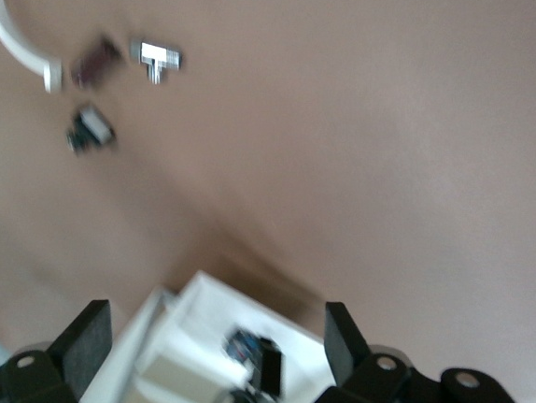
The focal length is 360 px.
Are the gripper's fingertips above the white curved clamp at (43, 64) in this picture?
No.

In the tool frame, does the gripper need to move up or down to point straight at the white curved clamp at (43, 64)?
Up.

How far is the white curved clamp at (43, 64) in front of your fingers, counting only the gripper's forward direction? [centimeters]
28.7 cm.

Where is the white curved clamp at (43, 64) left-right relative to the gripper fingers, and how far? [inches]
9.0 in to the left.

